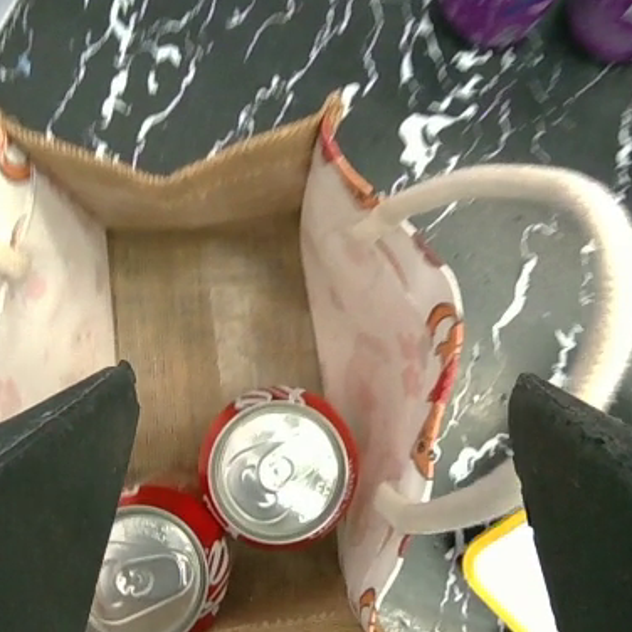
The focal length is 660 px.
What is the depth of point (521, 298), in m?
0.387
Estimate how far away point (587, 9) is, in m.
0.385
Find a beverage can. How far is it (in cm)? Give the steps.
Position in the image: (278, 466)
Endpoints: (261, 389), (296, 544)
Apparent size = √((296 - 261)² + (544 - 389)²) = 159 px
Real size ≈ 6.0 cm
Distance from the camera = focal length · real size / apparent size = 660 · 6.0 / 159 = 24.9 cm
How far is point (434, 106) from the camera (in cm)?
40.1
